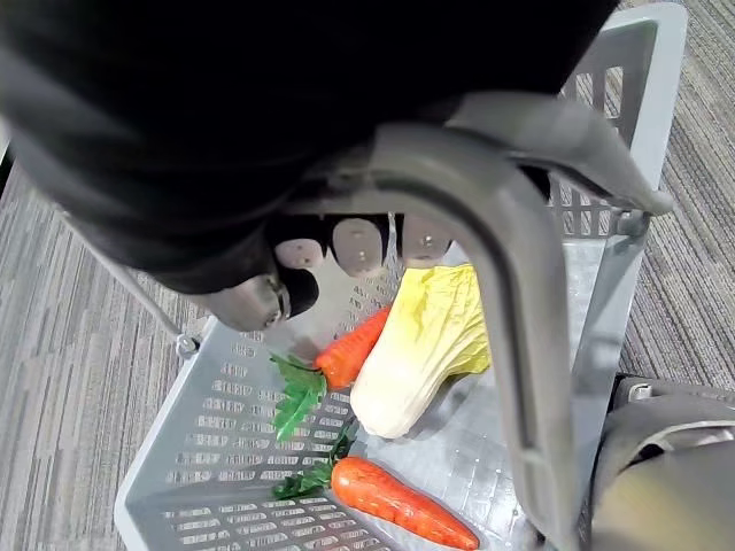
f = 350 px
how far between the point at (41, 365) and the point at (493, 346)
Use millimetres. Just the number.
1260
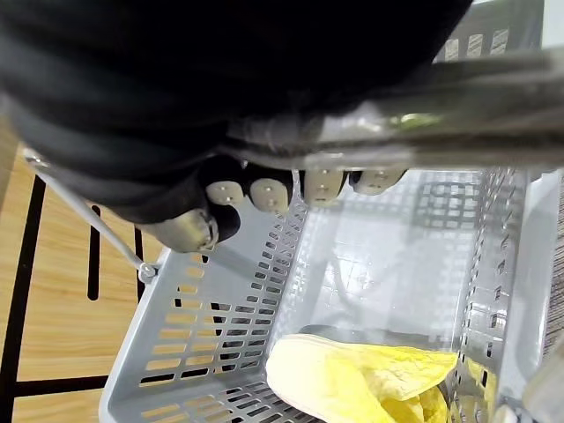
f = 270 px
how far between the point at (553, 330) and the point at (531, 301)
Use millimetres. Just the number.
39
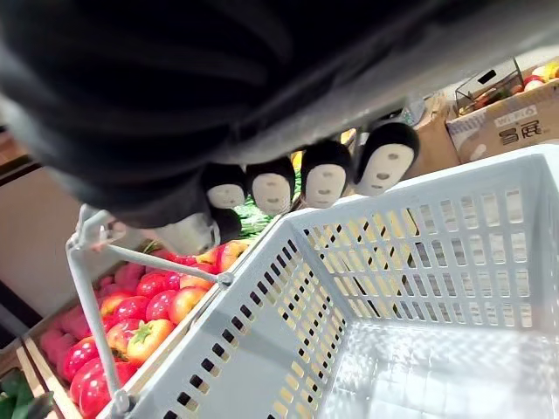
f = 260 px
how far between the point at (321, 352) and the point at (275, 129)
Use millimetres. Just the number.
327
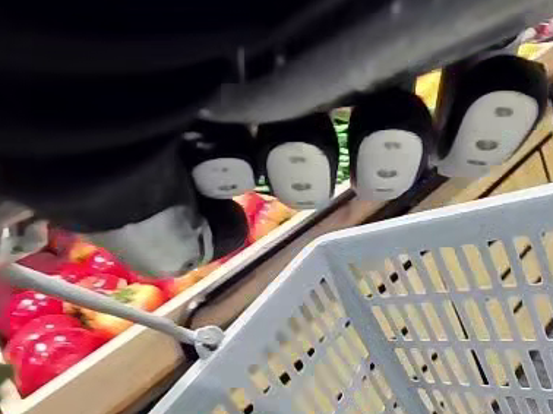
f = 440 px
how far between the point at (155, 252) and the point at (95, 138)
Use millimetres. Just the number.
37
